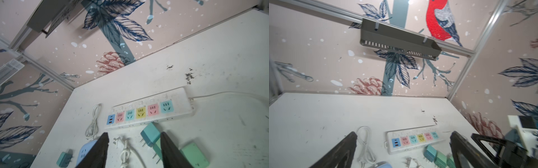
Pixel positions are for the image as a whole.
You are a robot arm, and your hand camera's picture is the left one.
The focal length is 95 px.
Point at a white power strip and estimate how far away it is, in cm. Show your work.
Position in the image: (145, 112)
Edges: (107, 117), (189, 101)
Apparent span = √((189 − 107)² + (117 − 101)²) = 84 px
Actual span ≈ 28.6 cm
Distance = focal length × actual span ÷ apparent span = 95 × 28.6 ÷ 84 = 32.3 cm
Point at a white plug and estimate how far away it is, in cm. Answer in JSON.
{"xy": [118, 142], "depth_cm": 29.2}
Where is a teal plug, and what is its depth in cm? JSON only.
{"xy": [149, 136], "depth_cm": 25.5}
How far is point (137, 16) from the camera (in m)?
0.446
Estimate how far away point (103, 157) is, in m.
0.081
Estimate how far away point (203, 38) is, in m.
0.397
